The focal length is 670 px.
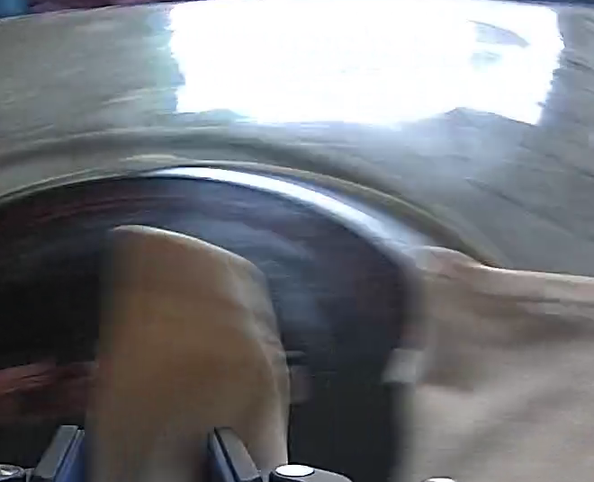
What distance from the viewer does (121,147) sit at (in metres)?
0.298

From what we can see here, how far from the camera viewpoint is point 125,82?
0.350 metres

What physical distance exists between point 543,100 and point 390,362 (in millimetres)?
235

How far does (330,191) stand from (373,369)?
0.096 metres

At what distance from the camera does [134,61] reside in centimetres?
37.5

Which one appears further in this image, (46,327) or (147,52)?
(147,52)

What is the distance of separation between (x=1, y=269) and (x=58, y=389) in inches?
2.55

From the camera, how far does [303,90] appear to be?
0.352 metres

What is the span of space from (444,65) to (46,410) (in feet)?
1.023

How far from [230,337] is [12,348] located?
7.4cm

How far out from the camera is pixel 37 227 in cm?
24.9

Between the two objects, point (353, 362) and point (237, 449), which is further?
point (353, 362)

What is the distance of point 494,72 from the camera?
0.392 m

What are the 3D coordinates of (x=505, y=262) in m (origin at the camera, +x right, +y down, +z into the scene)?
(0.080, 0.007, 0.246)

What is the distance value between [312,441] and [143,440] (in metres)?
0.048

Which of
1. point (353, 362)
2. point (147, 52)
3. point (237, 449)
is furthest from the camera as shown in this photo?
point (147, 52)

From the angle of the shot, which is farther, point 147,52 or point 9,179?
point 147,52

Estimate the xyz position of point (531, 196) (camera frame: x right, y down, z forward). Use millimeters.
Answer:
(106, -21, 287)

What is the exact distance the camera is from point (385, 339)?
214 mm

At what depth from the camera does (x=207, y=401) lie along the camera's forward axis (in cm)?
17.2

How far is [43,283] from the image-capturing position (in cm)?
22.4

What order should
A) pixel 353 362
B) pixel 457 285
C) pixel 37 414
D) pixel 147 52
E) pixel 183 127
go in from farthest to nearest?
pixel 147 52
pixel 183 127
pixel 457 285
pixel 353 362
pixel 37 414

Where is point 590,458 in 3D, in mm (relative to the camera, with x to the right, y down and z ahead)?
(91, 61, 178)
